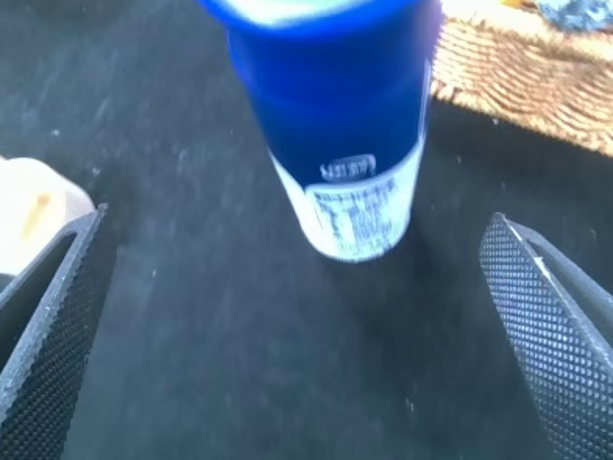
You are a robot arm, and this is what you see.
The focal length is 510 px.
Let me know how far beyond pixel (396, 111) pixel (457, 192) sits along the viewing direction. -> 13.0 centimetres
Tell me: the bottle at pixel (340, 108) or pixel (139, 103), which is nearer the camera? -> the bottle at pixel (340, 108)
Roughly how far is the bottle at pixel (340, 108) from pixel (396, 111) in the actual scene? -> 1.6 centimetres
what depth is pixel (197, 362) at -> 23.7 centimetres
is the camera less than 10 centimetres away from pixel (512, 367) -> no
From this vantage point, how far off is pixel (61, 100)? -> 28.8 centimetres
